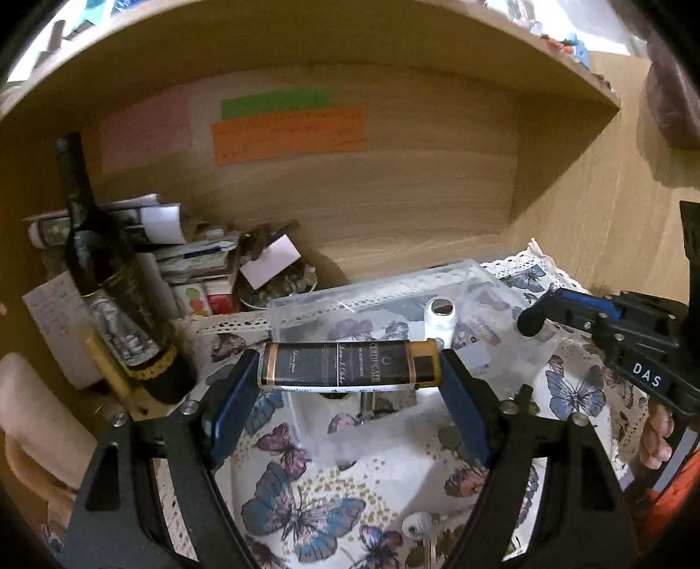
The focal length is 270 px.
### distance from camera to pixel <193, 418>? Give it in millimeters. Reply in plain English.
Pixel <193, 418> lies at roughly 63mm from the camera.

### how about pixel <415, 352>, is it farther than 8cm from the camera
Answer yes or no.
Yes

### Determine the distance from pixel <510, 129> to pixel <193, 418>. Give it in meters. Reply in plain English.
The distance separating pixel <510, 129> and pixel <193, 418> is roughly 0.567m.

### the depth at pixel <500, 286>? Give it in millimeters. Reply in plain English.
The estimated depth of pixel <500, 286> from the camera is 277mm.

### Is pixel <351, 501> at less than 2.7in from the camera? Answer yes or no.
No

